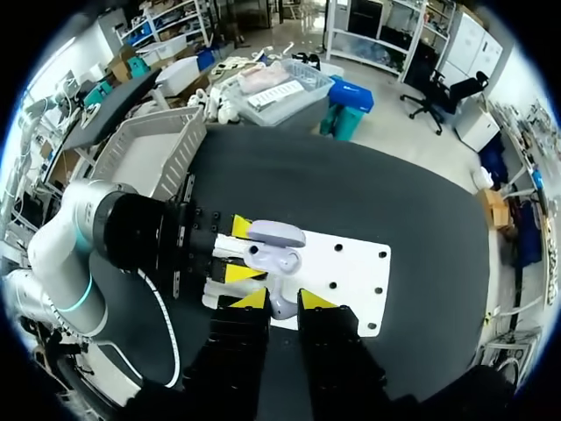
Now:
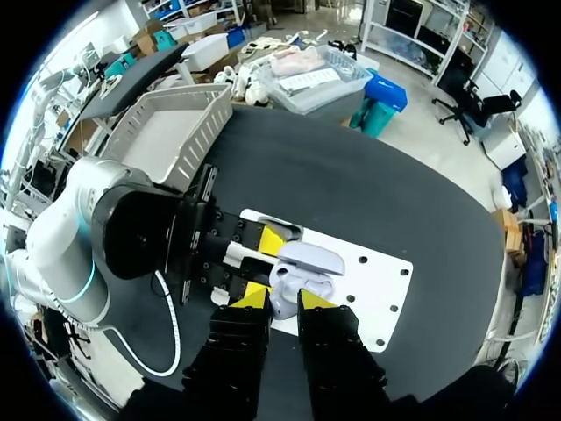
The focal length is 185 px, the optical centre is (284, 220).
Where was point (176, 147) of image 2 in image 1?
[159, 166]
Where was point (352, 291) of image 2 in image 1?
[333, 277]
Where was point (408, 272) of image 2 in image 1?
[385, 254]
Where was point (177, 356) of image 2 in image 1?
[177, 366]
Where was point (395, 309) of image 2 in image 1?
[380, 290]
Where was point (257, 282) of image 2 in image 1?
[235, 264]
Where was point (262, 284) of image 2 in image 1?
[239, 265]
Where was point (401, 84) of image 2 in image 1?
[366, 86]
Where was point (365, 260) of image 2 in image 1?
[340, 247]
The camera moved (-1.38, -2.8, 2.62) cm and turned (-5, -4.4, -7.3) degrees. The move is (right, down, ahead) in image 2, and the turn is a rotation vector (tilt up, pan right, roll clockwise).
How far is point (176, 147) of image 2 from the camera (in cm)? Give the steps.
In image 1: (159, 166)
Lens distortion: too large to triangulate
Depth by eye ≈ 35.2 cm
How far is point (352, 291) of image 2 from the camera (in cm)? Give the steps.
In image 1: (333, 277)
Lens distortion: too large to triangulate
Depth by eye ≈ 24.7 cm
